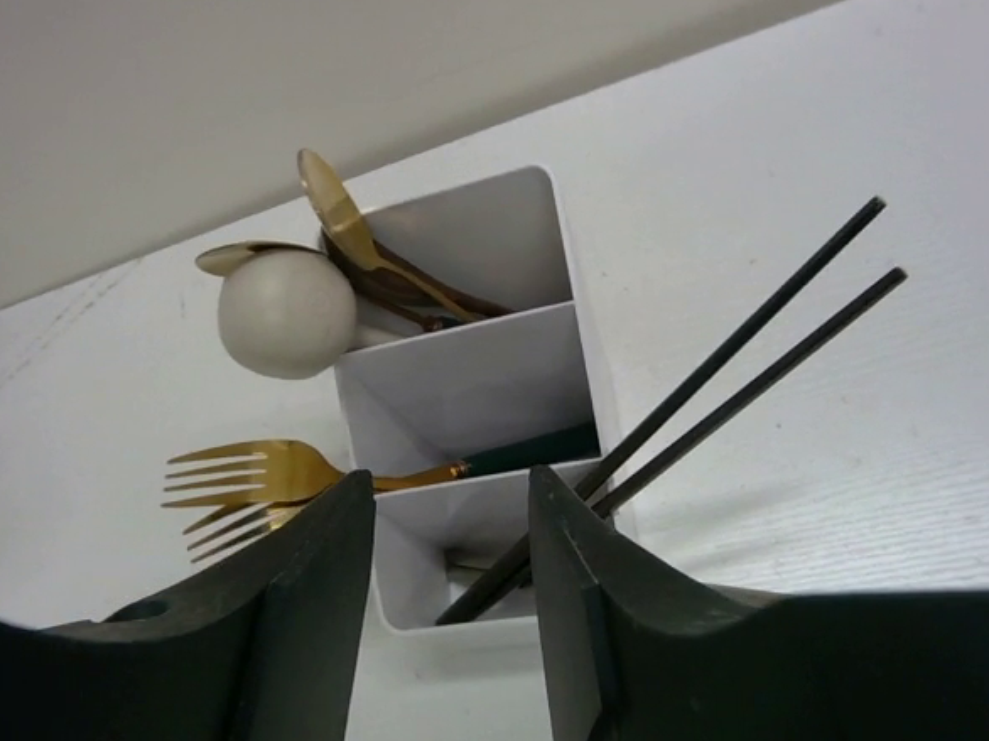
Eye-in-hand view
Does the gold spoon located at (338, 211) come after or before the image centre in a right-to-left scan?
(1) after
(2) before

1

Working right-to-left across the frame, which of the gold spoon located at (338, 211) and the dark chopstick located at (510, 569) gets handled last, the gold spoon located at (338, 211) or the dark chopstick located at (510, 569)?
(1) the dark chopstick
(2) the gold spoon

2

